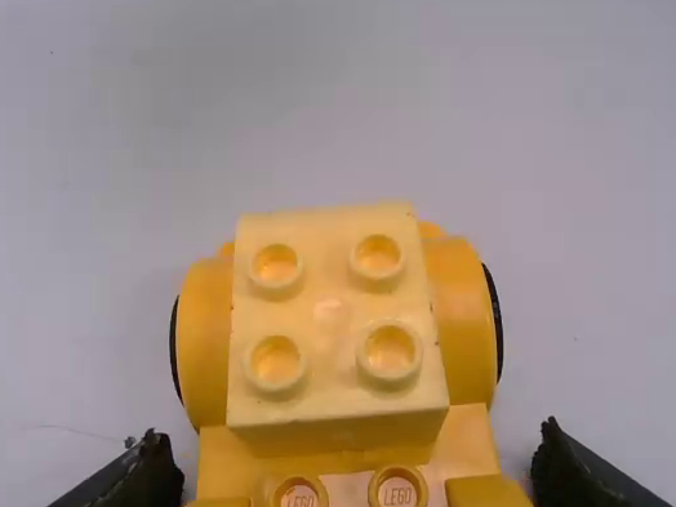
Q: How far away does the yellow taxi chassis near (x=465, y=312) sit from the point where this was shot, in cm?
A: 8.7
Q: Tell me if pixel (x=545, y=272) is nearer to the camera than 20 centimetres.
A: Yes
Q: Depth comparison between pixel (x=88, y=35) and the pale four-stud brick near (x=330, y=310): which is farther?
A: pixel (x=88, y=35)
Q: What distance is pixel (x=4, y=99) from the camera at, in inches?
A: 7.1
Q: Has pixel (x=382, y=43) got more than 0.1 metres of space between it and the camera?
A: Yes
